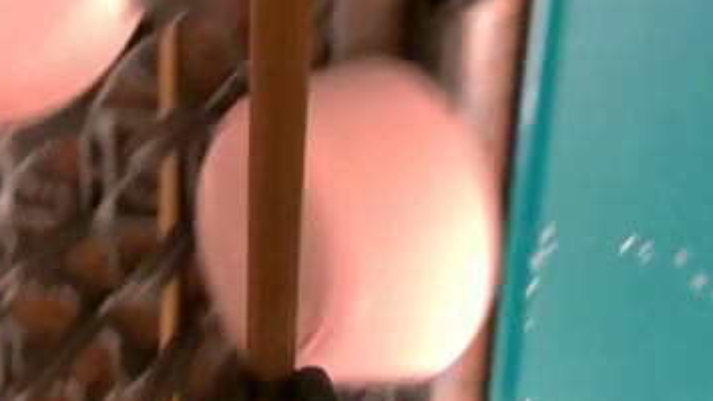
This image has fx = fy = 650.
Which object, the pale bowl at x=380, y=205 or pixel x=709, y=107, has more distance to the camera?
pixel x=709, y=107
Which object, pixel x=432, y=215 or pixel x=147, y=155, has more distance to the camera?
pixel x=147, y=155
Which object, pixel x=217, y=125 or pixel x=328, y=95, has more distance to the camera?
pixel x=217, y=125
